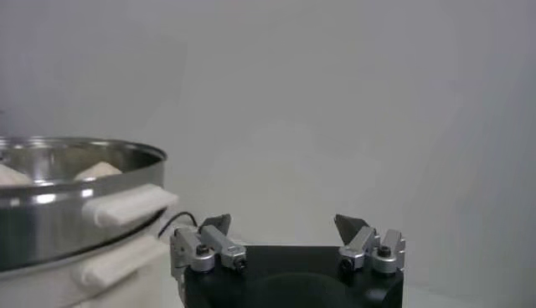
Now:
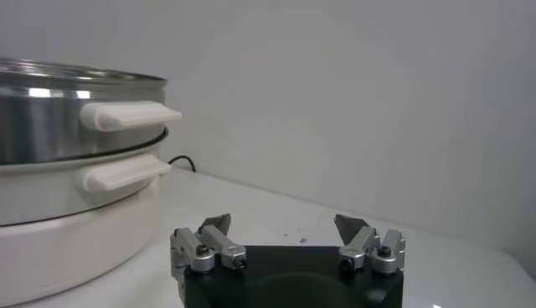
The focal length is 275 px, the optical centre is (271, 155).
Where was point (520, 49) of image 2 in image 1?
[503, 113]
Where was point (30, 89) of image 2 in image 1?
[36, 197]
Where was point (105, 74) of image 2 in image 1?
[107, 144]
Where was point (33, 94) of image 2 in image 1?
[38, 201]
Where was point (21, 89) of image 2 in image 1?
[27, 198]
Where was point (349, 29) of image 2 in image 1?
[340, 93]
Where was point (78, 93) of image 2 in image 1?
[81, 192]
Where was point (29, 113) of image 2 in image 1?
[33, 219]
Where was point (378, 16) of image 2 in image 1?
[366, 81]
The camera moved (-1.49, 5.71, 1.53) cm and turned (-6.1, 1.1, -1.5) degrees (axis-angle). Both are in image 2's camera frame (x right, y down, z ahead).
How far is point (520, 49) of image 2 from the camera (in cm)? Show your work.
Match in image 1: (503, 113)
Lens distortion: small
Corrected for the turn = (503, 113) rotated by (6.1, -1.1, 1.5) degrees = (500, 89)
Parallax in y = 89 - 49 = 40 px
Pixels from centre = 89 - 155 = -66 px
Depth = (focal length × move down - pixels from centre × move ahead) / parallax = (275 × 5.71 - (-66) × 1.53) / 40 = (1570.25 - (-100.98)) / 40 = 1671.23 / 40 = 41.8 cm
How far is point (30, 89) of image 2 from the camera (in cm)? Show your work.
Match in image 1: (36, 197)
Lens distortion: small
Corrected for the turn = (36, 197) rotated by (6.1, -1.1, 1.5) degrees = (28, 162)
Parallax in y = 162 - 89 = 73 px
Pixels from centre = 162 - 155 = 7 px
Depth = (focal length × move down - pixels from centre × move ahead) / parallax = (275 × 5.71 - 7 × 1.53) / 73 = (1570.25 - 10.71) / 73 = 1559.54 / 73 = 21.4 cm
